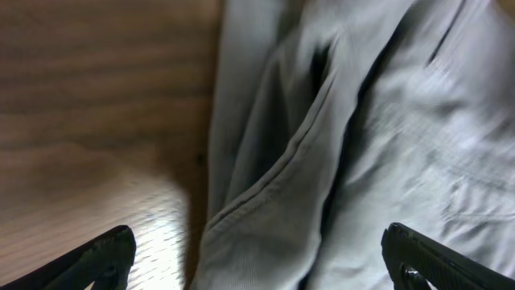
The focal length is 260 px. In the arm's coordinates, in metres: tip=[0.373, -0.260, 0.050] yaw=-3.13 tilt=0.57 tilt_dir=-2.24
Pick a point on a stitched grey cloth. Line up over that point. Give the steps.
Stitched grey cloth: at (362, 143)
Where the gripper would land: (223, 205)
Gap right in the image: about 0.102 m
Gap up in the image: about 0.033 m
Image right, in the arm's axes = (cos(yaw), sin(yaw)) = (cos(-3.13), sin(-3.13)) = (-1.000, -0.012)
Image up, in the arm's axes = (-sin(yaw), cos(yaw)) = (0.012, -1.000)
Move = gap right * image right + gap up * image up = 0.102 * (-1.000, -0.012) + 0.033 * (0.012, -1.000) = (-0.102, -0.034) m
New position = tip + move = (0.373, -0.260) + (-0.102, -0.034) = (0.271, -0.294) m
Length of the move = sqrt((-0.102)^2 + (-0.034)^2) = 0.108 m
Lined up before the move (within 0.02 m)? 0.108 >= 0.02, so no
